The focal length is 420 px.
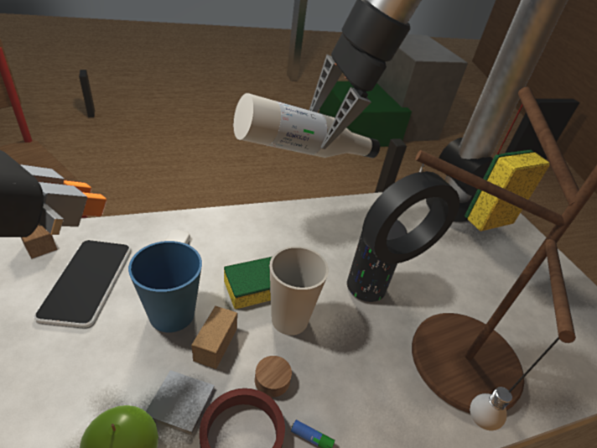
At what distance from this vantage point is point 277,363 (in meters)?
0.52

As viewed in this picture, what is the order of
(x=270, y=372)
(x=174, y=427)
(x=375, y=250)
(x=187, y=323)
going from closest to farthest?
(x=375, y=250), (x=174, y=427), (x=270, y=372), (x=187, y=323)

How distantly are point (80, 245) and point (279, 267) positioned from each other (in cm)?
32.3

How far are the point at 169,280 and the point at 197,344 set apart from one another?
11.5 centimetres

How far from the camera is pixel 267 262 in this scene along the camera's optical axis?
0.64m

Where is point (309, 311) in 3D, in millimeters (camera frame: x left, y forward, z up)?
(-15, 548, -116)

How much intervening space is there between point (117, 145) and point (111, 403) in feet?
7.82

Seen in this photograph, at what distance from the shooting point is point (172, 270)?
573 mm

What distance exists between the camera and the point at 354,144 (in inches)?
24.91

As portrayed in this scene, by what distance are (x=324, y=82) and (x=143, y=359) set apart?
439 millimetres

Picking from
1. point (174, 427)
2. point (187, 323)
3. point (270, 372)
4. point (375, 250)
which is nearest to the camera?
point (375, 250)

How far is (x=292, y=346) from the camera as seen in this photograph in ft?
1.85

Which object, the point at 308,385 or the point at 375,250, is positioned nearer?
the point at 375,250

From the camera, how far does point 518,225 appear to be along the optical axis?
2.778ft

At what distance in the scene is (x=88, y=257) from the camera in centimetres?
63.0

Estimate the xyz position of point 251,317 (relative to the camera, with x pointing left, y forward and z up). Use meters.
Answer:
(0.067, 0.593, -0.133)

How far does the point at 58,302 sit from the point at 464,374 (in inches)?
21.75

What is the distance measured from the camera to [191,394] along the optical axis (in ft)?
1.61

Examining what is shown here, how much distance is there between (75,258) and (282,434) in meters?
0.40

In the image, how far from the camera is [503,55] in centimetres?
65.7

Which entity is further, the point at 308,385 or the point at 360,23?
the point at 308,385

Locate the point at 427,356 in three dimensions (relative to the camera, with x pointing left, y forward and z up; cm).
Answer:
(-17.7, 56.2, -18.1)

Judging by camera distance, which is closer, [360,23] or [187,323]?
[360,23]
